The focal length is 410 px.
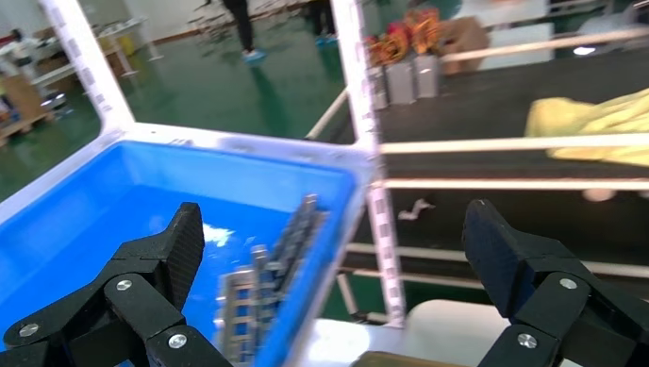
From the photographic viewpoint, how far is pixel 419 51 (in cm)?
147.3

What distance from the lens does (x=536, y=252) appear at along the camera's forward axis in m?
0.122

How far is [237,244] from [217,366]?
16.42 inches

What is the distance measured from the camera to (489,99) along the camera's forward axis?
131.7 centimetres

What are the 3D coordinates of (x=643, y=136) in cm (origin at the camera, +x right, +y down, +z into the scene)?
(65.0, -9.6, 85.8)

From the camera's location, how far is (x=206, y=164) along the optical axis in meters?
0.541

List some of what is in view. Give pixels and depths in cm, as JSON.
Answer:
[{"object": "bin", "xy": [21, 263], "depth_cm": 43.7}]

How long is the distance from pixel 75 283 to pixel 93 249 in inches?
2.15

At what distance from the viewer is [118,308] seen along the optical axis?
0.094 metres

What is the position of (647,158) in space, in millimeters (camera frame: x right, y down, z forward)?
(675, -51, 880)

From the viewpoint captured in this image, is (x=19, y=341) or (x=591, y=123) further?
(x=591, y=123)

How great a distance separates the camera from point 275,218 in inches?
20.51

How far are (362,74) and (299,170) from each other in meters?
0.151

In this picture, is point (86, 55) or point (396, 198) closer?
point (86, 55)

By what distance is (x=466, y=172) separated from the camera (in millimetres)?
1050

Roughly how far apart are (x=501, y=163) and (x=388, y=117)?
1.481ft

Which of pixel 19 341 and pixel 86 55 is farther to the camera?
pixel 86 55

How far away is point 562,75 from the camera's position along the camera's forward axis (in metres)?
1.329
